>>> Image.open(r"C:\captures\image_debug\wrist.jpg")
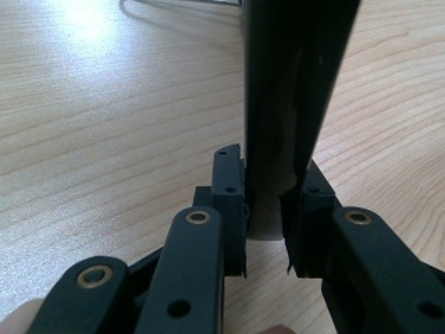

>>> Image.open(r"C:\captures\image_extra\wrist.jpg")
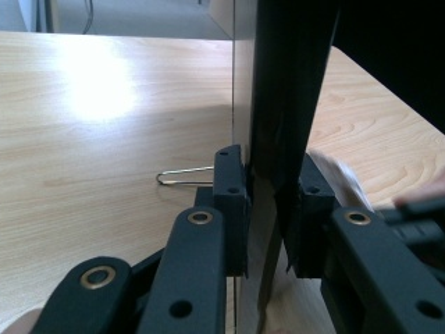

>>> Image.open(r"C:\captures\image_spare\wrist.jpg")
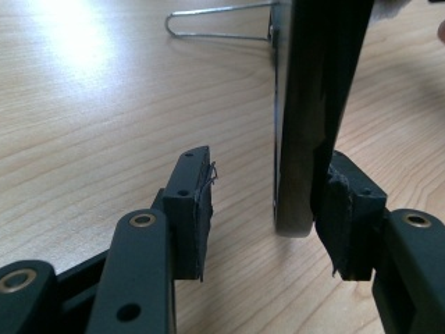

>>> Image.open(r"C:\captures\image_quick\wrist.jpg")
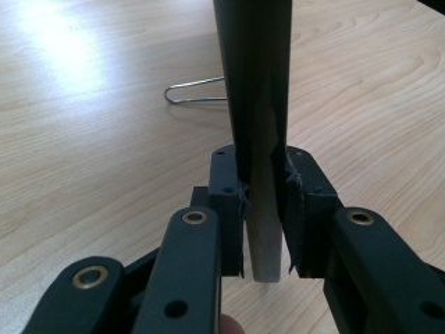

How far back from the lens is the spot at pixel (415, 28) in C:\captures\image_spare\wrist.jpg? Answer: 11.7in.
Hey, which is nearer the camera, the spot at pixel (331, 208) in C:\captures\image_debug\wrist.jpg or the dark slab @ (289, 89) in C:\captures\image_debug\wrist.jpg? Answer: The dark slab @ (289, 89) in C:\captures\image_debug\wrist.jpg.
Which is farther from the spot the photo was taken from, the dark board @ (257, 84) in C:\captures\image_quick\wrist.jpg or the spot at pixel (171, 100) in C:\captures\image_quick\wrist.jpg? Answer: The spot at pixel (171, 100) in C:\captures\image_quick\wrist.jpg.
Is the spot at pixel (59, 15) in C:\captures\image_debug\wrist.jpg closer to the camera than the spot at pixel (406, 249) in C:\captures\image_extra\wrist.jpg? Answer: No.
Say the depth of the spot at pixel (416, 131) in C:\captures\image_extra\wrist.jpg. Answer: 20.4in.
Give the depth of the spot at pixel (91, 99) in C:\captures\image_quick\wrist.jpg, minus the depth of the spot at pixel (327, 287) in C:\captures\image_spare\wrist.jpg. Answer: 4.0in.
